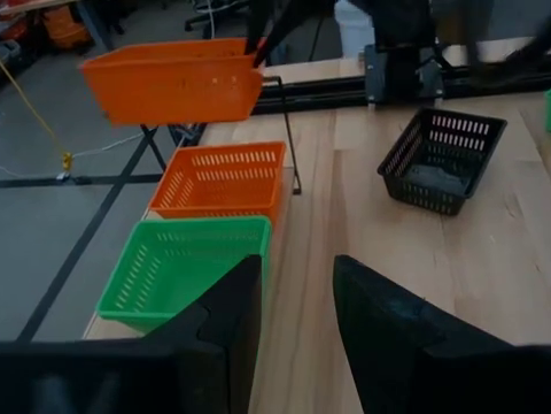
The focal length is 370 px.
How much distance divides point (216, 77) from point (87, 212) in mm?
1926

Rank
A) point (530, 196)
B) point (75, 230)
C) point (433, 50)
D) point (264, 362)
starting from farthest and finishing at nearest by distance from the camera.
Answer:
1. point (75, 230)
2. point (433, 50)
3. point (530, 196)
4. point (264, 362)

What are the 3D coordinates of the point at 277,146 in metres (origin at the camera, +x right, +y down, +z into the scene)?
(0.002, -0.075, 0.465)

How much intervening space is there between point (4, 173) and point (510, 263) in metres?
2.902

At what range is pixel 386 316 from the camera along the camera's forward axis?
7.0cm

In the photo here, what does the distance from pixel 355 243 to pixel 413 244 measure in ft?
0.225

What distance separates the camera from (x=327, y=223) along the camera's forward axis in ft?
1.619

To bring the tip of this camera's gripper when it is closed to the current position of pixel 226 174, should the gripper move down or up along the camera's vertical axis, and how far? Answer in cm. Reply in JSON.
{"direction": "up", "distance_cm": 6.4}

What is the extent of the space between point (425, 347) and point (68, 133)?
3022mm

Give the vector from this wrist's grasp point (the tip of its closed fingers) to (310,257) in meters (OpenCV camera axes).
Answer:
(0.035, 0.042, 0.351)

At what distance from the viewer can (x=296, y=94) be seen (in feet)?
2.332

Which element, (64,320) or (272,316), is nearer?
(272,316)

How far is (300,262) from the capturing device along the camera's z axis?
459 mm

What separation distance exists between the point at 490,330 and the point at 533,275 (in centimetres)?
8.5

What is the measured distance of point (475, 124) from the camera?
1.679ft

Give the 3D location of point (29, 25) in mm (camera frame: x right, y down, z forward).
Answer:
(-2498, -1834, 3709)

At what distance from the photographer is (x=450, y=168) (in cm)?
52.7

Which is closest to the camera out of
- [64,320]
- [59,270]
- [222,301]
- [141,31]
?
[222,301]

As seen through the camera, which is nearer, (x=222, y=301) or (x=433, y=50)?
(x=222, y=301)

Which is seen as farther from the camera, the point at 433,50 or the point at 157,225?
the point at 433,50

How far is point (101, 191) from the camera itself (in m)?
2.072

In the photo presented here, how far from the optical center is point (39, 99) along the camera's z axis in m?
3.161

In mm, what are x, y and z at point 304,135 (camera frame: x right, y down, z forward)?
(50, -123, 639)

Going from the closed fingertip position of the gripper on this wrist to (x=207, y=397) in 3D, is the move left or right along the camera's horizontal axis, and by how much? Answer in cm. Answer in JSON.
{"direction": "left", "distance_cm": 1.7}

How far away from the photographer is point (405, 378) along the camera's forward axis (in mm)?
64

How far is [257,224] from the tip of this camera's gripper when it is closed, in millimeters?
273

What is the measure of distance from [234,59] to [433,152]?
37.4cm
